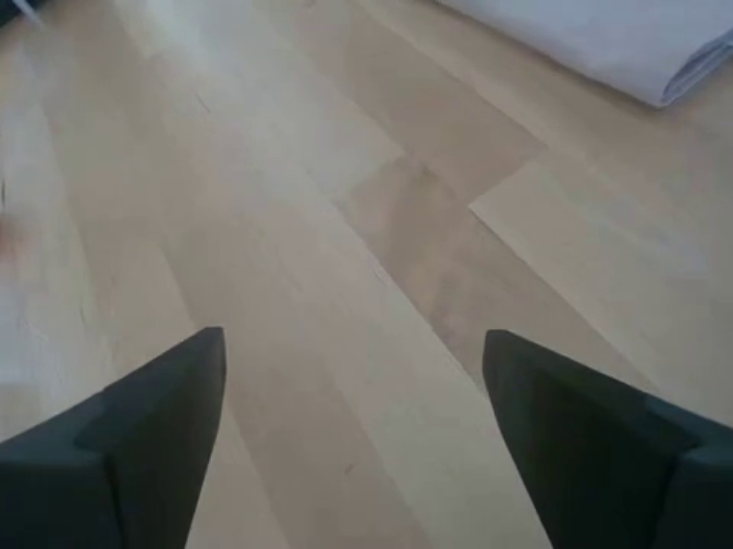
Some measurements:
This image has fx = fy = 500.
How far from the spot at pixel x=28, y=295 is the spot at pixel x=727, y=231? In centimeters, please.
36.0 centimeters or so.
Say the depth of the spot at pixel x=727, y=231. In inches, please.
Close to 7.9 inches.
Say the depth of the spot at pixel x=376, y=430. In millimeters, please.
About 197 millimeters from the camera.
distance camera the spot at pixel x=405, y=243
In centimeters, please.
I'd say 23.5 centimeters.
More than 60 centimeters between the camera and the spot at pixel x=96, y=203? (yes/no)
no
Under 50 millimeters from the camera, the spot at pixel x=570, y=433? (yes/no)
no
